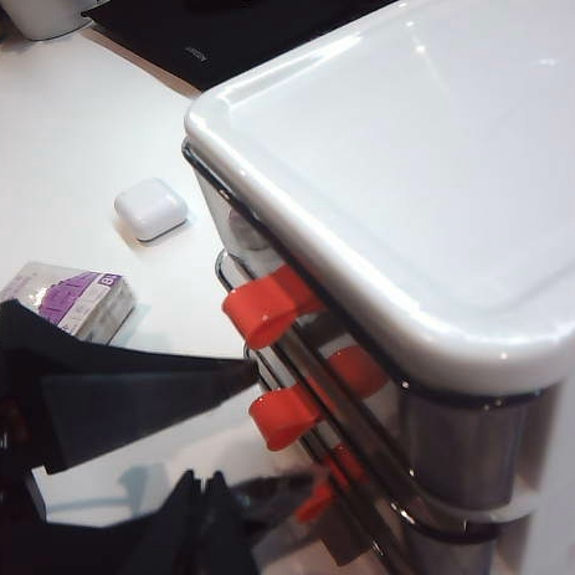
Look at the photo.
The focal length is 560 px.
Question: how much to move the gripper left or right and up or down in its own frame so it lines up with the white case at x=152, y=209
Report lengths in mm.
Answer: 70 millimetres left / 83 millimetres down

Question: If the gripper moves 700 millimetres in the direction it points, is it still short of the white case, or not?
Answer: No

